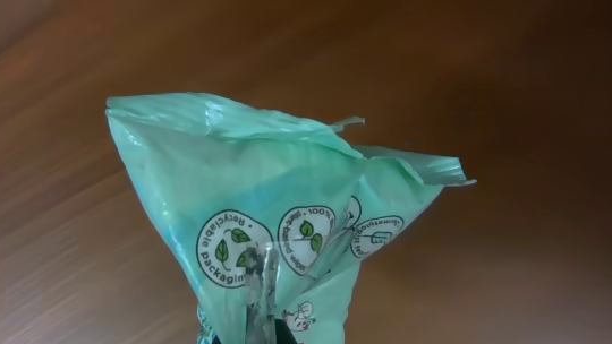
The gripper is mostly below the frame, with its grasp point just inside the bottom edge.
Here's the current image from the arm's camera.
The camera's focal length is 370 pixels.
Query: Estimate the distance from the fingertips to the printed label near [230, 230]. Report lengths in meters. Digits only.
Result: 0.031
